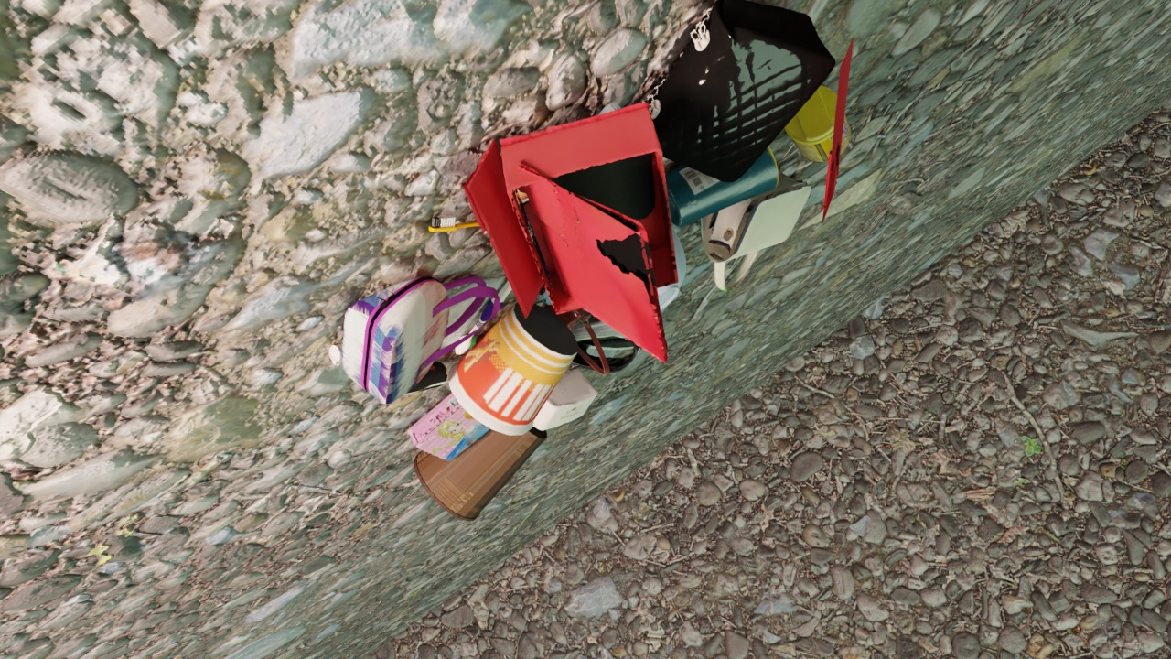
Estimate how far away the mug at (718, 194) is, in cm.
94.6
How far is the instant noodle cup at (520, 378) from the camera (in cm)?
102.0
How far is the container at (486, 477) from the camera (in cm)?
126.3
